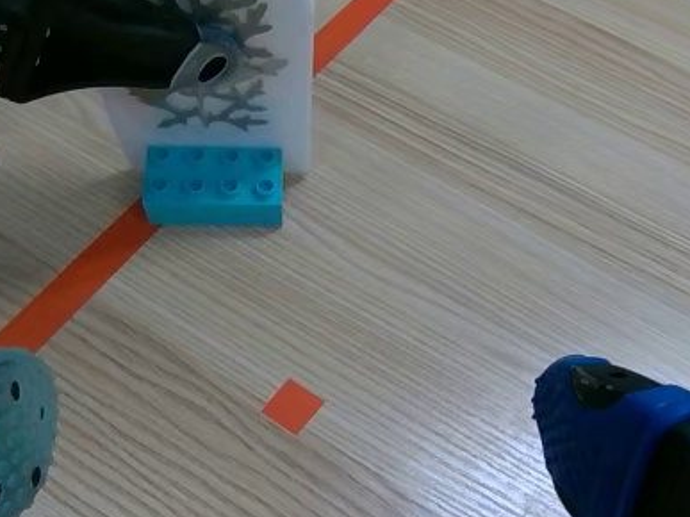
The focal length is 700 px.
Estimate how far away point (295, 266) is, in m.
0.34
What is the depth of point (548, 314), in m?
0.34
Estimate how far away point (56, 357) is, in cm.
30.5
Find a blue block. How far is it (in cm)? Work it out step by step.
Position in the image: (197, 186)
Endpoints: (145, 186), (282, 186)
Size in pixels = 282 - 145 = 137 px
Physical size ≈ 6.5 cm
Distance = focal length × physical size / size in pixels = 700 × 6.5 / 137 = 33.2 cm
